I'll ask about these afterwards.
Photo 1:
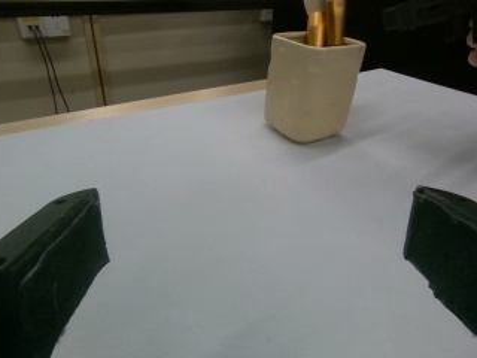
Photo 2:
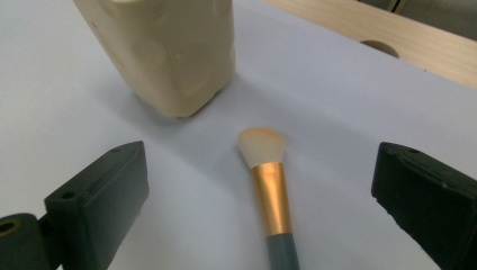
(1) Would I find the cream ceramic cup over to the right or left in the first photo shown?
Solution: right
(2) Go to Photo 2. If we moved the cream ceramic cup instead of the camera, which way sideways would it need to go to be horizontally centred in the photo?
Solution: right
